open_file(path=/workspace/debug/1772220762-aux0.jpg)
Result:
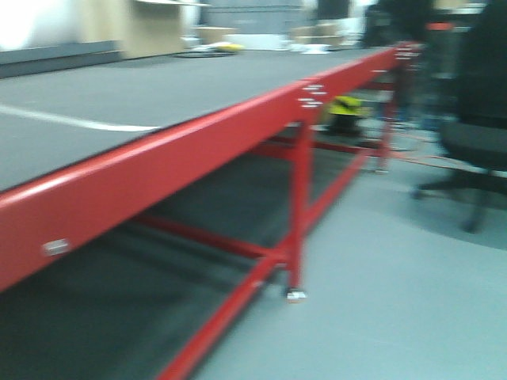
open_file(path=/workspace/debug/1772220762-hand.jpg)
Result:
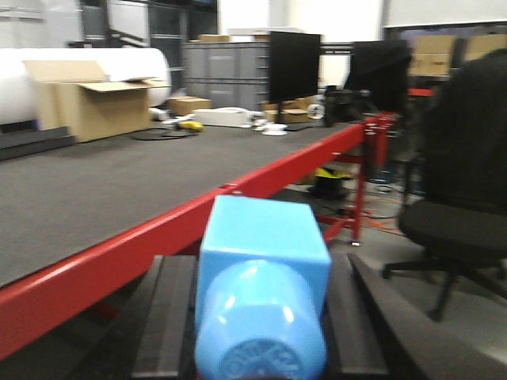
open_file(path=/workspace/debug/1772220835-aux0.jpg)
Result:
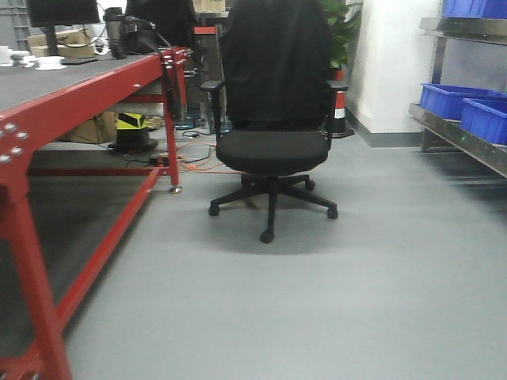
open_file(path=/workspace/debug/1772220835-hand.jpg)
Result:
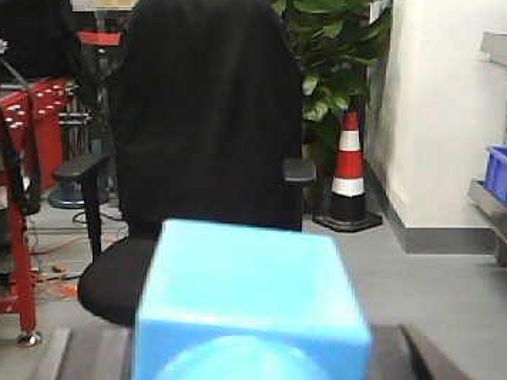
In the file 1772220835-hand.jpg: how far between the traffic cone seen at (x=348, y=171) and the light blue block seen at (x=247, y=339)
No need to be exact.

Looks like 3.0 m.

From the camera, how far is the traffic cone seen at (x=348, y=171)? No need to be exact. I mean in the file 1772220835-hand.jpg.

I'd say 3.0 m.

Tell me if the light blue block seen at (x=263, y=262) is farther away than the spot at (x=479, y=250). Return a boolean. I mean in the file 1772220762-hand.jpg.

False

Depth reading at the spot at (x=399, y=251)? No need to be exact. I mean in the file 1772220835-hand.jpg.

It's about 2.9 m away.

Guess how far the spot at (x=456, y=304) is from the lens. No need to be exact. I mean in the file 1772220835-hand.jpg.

I'd estimate 2.5 m.

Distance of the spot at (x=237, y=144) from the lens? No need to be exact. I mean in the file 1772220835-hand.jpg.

Close to 2.0 m.

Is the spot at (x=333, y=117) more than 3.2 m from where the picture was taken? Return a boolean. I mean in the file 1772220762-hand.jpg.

False

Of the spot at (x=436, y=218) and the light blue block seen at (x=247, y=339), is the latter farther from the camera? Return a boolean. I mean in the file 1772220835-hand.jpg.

False

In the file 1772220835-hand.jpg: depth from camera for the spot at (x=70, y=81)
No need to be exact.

The camera is 2.5 m from the spot at (x=70, y=81).

